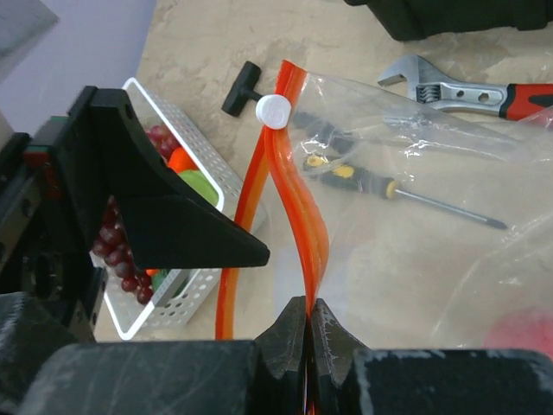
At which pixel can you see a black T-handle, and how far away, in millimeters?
[238,89], 493 millimeters

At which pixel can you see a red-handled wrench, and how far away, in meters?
(546, 98), 0.269 meters

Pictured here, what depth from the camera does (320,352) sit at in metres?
0.083

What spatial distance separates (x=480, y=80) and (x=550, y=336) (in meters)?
0.219

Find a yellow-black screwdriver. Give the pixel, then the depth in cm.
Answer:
[374, 183], 35.5 cm

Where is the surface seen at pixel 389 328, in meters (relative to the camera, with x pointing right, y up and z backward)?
(0.101, -0.109, -0.327)

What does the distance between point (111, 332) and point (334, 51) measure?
0.520 meters

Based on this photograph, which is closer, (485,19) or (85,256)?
(85,256)

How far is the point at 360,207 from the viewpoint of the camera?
1.189 ft

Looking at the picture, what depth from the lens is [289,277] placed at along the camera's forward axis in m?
0.407

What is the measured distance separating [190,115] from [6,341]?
1.757 ft

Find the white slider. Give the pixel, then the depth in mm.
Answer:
[272,111], 170 mm

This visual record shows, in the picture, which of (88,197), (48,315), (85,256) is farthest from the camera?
(85,256)

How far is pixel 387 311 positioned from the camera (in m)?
0.331

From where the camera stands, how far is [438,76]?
0.334 meters

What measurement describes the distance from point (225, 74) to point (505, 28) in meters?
0.363

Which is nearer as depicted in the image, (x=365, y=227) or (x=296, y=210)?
(x=296, y=210)

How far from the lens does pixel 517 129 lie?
289mm

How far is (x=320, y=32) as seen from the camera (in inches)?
17.81

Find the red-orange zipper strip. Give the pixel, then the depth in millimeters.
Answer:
(308, 234), 139 millimeters

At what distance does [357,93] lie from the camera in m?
0.373

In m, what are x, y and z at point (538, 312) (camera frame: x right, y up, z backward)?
(0.196, -0.079, -0.259)
